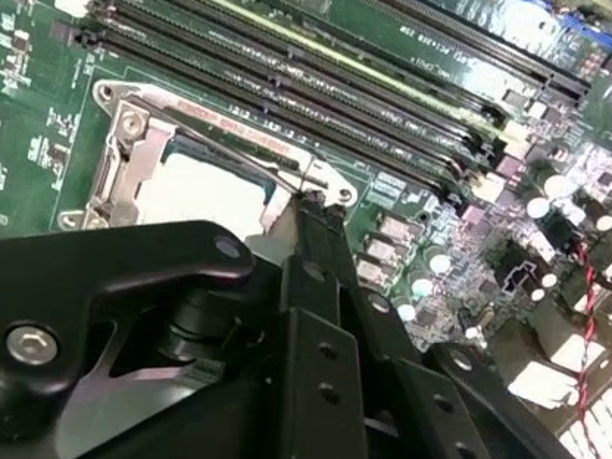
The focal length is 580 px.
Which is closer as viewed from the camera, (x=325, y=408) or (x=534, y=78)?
(x=325, y=408)

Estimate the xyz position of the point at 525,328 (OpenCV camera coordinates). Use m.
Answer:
(0.090, 0.041, 0.244)

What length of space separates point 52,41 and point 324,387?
0.17 metres

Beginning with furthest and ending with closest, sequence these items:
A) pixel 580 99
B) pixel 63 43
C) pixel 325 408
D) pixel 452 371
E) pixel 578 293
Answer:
pixel 578 293
pixel 580 99
pixel 63 43
pixel 452 371
pixel 325 408

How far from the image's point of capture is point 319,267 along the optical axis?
131mm

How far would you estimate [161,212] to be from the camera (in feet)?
0.71

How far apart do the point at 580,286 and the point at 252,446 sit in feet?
0.63

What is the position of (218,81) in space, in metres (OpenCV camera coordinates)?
(-0.030, -0.050, 0.198)

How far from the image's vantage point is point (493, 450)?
0.10 metres

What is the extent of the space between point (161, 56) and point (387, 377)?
0.14 metres

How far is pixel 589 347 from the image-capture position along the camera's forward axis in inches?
8.84

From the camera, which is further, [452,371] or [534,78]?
[534,78]

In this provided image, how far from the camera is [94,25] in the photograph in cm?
18.6

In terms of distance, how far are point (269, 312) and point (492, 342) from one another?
169 mm

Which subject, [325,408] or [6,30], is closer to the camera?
[325,408]

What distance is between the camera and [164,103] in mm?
203

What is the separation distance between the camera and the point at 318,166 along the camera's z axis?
8.42 inches

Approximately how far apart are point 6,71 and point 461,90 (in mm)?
156

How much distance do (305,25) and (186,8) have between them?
0.126 feet

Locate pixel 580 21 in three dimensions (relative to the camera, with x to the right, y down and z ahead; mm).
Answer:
(85, -65, 192)

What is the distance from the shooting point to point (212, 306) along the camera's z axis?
4.23 inches

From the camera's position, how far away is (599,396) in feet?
0.73

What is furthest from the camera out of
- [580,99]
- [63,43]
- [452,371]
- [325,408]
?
[580,99]
